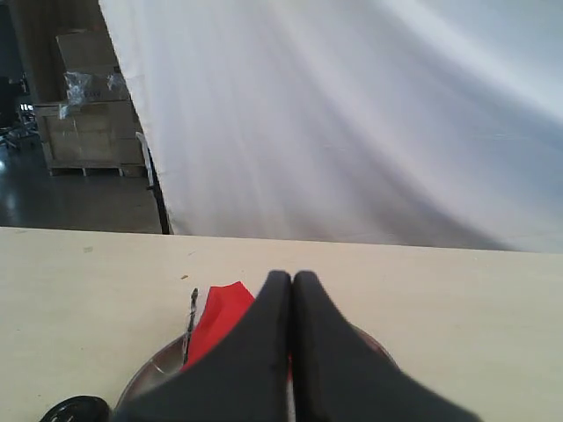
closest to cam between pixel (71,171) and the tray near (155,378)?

The tray near (155,378).

